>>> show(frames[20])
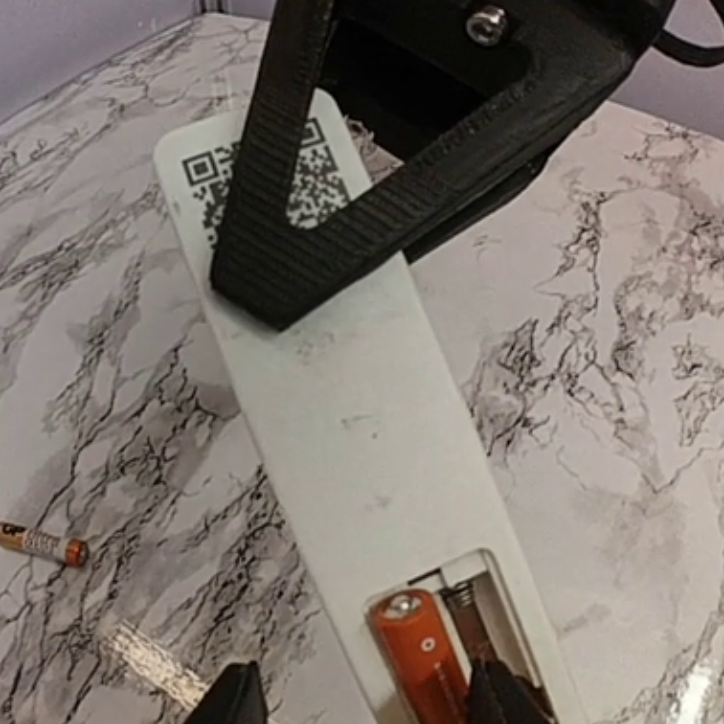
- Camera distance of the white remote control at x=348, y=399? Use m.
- Depth: 0.104 m.
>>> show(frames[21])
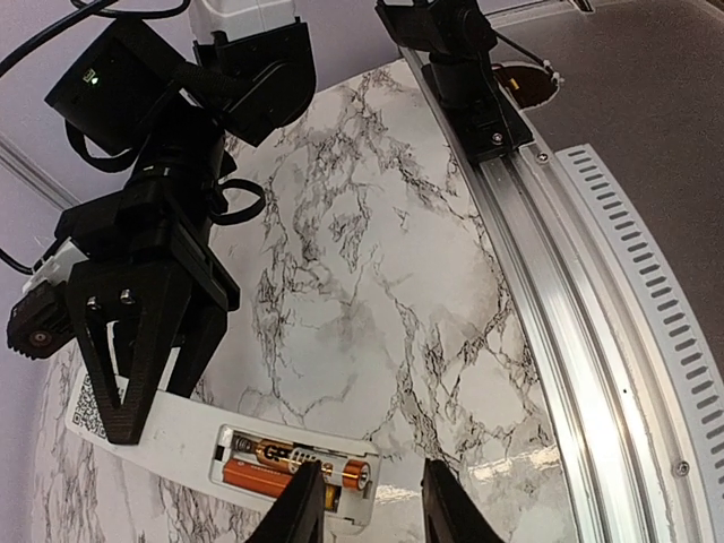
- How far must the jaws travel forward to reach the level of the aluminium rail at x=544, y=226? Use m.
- 0.214 m in the pointing direction.
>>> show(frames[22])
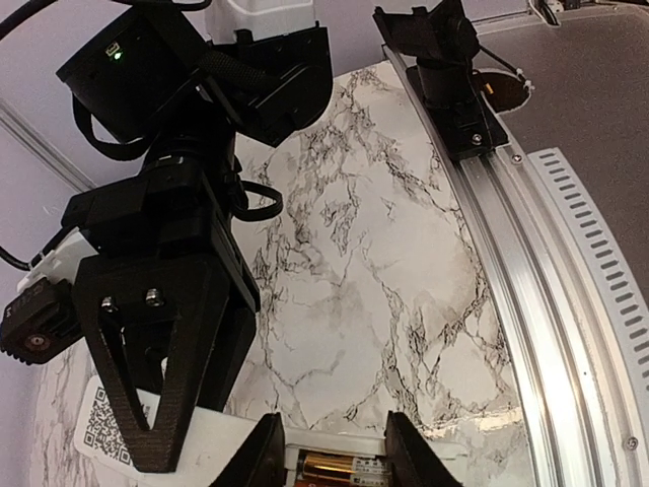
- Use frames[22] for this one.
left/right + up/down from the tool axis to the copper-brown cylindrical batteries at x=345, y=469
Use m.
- 0.003 m right and 0.014 m down in the end effector's frame.
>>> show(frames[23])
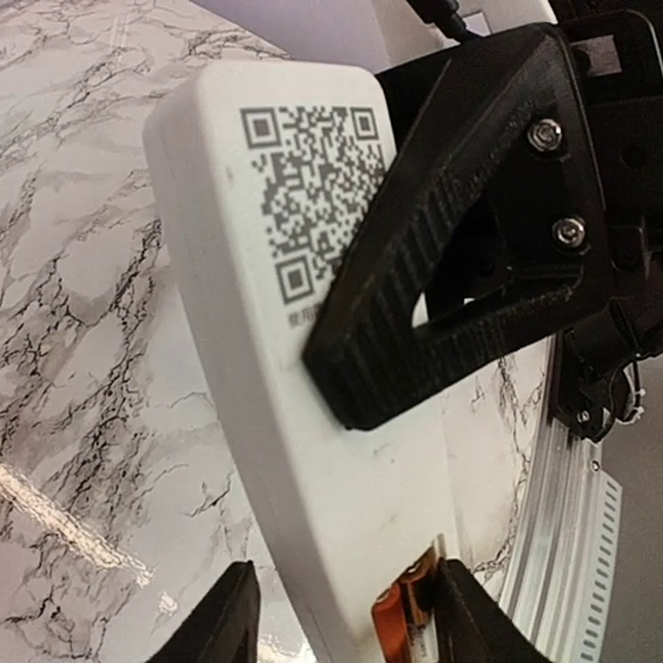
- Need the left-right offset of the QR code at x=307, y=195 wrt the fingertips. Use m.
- Roughly 0.006 m left for the QR code at x=307, y=195.
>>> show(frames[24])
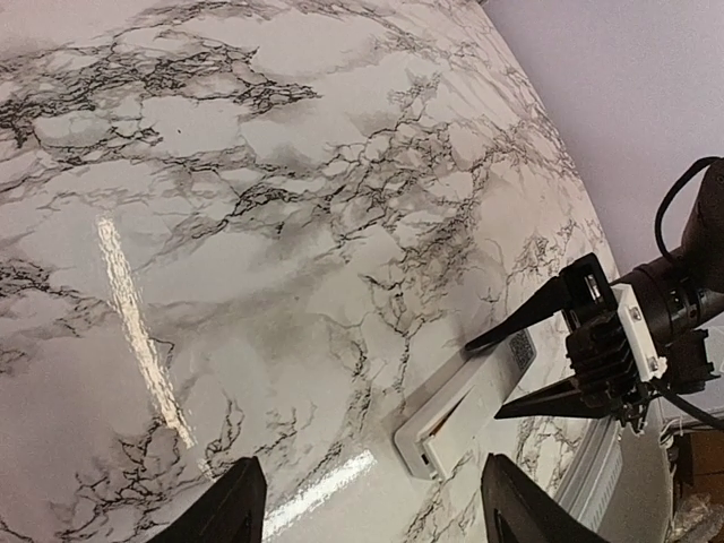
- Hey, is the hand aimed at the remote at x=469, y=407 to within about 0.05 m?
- No.
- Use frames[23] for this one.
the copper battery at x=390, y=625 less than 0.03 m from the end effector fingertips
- Yes.
